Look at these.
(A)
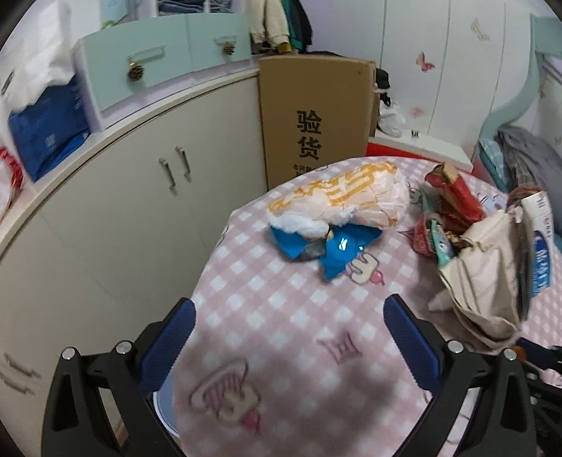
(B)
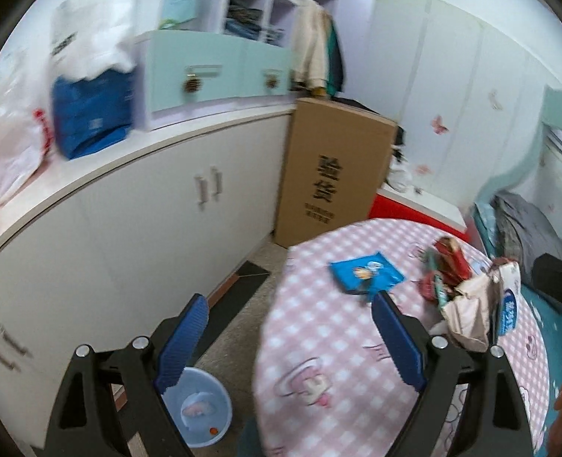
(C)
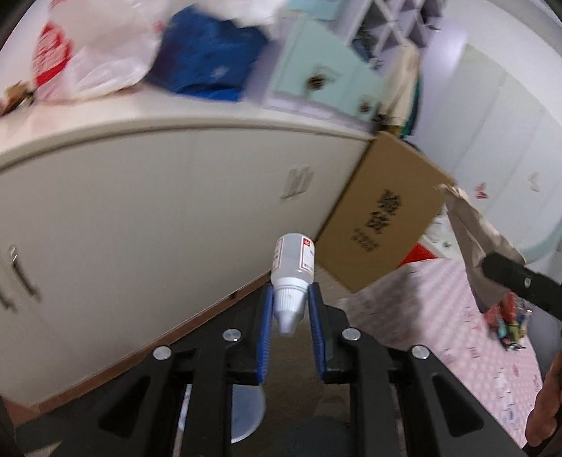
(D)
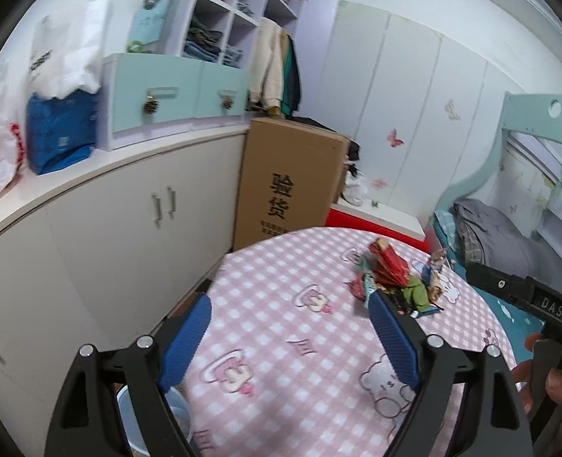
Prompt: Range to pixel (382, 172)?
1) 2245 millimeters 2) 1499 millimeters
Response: 2) 1499 millimeters

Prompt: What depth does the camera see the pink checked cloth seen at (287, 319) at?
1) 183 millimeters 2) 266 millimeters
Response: 2) 266 millimeters

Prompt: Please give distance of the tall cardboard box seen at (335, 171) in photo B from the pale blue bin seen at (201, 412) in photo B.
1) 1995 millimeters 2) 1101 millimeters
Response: 2) 1101 millimeters

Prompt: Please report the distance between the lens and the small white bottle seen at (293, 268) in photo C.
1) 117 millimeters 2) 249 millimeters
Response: 1) 117 millimeters

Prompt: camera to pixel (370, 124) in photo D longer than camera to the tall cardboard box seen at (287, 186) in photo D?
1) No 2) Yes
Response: 2) Yes

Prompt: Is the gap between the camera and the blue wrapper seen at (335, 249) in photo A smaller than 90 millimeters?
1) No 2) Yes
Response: 1) No

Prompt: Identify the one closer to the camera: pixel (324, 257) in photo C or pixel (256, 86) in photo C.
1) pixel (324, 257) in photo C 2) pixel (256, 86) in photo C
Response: 2) pixel (256, 86) in photo C

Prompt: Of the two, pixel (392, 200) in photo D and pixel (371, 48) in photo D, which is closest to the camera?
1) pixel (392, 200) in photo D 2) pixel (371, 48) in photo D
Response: 2) pixel (371, 48) in photo D

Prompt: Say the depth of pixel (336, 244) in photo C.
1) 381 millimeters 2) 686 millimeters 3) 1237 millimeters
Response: 3) 1237 millimeters

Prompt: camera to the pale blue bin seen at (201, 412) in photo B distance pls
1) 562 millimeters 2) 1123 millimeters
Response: 1) 562 millimeters

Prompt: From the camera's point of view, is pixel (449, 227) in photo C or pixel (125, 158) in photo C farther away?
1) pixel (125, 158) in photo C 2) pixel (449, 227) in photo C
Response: 2) pixel (449, 227) in photo C

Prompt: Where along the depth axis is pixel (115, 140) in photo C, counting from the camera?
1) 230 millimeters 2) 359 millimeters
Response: 1) 230 millimeters

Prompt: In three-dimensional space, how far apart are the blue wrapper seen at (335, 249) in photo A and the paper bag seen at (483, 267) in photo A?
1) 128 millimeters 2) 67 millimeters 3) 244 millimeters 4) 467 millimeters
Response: 1) 128 millimeters

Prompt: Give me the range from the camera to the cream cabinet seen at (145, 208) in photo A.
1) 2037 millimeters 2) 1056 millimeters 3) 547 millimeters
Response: 3) 547 millimeters

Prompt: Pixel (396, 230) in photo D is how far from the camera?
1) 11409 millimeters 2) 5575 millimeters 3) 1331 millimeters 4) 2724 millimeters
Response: 3) 1331 millimeters

